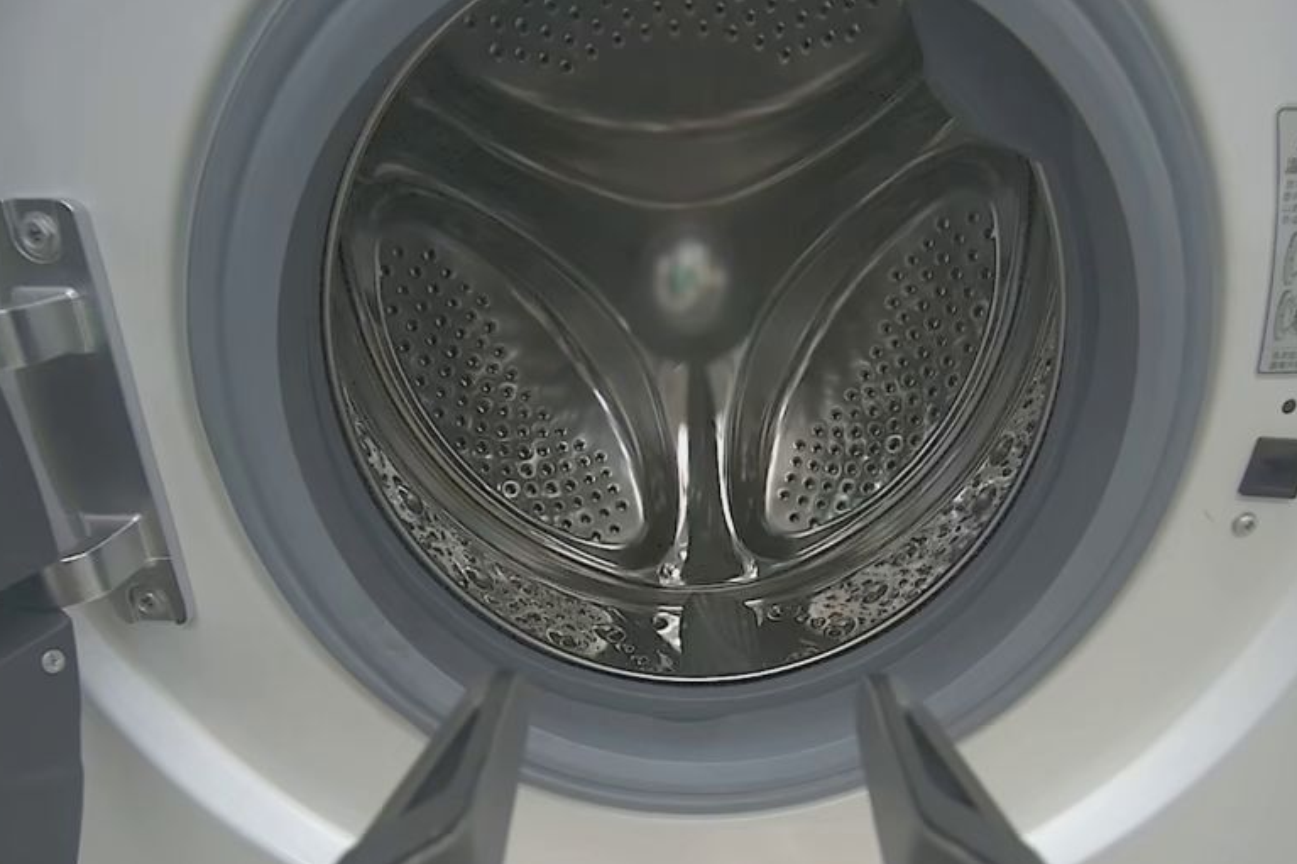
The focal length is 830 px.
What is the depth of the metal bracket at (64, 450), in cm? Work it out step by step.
Physical span ≈ 12.2 cm
Edge pixels: (0, 201), (102, 597)
Span in pixels = sqrt((102 - 0)^2 + (597 - 201)^2) = 409 px
Depth = focal length * physical span / span in pixels = 830 * 12.2 / 409 = 24.8 cm
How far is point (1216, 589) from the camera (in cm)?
29.2
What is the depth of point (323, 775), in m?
0.35
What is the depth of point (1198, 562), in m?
0.29
